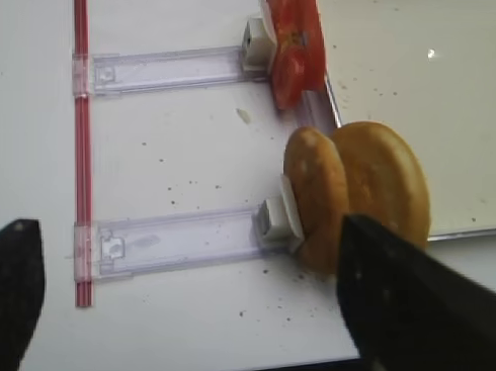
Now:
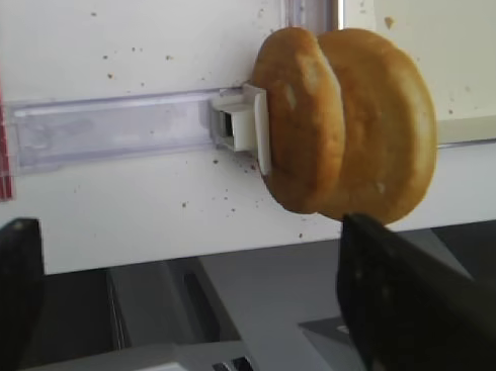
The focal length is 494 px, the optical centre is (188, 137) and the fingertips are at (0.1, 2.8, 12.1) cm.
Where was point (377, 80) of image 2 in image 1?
[365, 145]
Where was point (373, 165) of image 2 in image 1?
[383, 211]
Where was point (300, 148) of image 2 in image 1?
[315, 197]
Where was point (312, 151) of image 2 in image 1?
[322, 189]
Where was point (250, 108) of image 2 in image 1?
[278, 193]
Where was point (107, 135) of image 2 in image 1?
[171, 247]
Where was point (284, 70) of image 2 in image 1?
[297, 153]
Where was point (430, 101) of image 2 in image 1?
[405, 143]
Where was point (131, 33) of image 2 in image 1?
[188, 171]
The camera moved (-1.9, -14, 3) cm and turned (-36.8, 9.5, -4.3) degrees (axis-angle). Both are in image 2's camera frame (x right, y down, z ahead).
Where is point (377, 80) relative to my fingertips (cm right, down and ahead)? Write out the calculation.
Same point in image 1: (365, 145)
Lens distortion: small
Without the rotation = (365, 145) rotated by (36.8, -9.5, 4.3) degrees = (314, -197)
Disparity in y = -197 - 80 = -277 px
Pixels from centre = -197 - 137 = -334 px
Depth = (focal length × move down - pixels from centre × move ahead) / disparity = (494 × (-14) - (-334) × 3) / (-277) = (-6916 - (-1002)) / (-277) = -5914 / (-277) = 21.4 cm
Right of the camera = (x - centre x) × depth / focal length = (377 - 188) × 21.4 / 494 = 8.2 cm
Down from the camera = (y - centre y) × depth / focal length = (80 - 137) × 21.4 / 494 = -2.5 cm
Offset = (right, down, depth) - fingertips = (8.2, -2.5, 21.4) - (0.1, 2.8, 12.1) = (8.1, -5.3, 9.3) cm
Between the fingers? no
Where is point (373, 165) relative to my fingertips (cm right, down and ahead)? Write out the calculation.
Same point in image 1: (383, 211)
Lens distortion: small
Without the rotation = (383, 211) rotated by (36.8, -9.5, 4.3) degrees = (313, -111)
Disparity in y = -111 - 165 = -276 px
Pixels from centre = -111 - 137 = -248 px
Depth = (focal length × move down - pixels from centre × move ahead) / disparity = (494 × (-14) - (-248) × 3) / (-276) = (-6916 - (-744)) / (-276) = -6172 / (-276) = 22.4 cm
Right of the camera = (x - centre x) × depth / focal length = (373 - 188) × 22.4 / 494 = 8.4 cm
Down from the camera = (y - centre y) × depth / focal length = (165 - 137) × 22.4 / 494 = 1.3 cm
Offset = (right, down, depth) - fingertips = (8.4, 1.3, 22.4) - (0.1, 2.8, 12.1) = (8.3, -1.5, 10.3) cm
Between the fingers? no
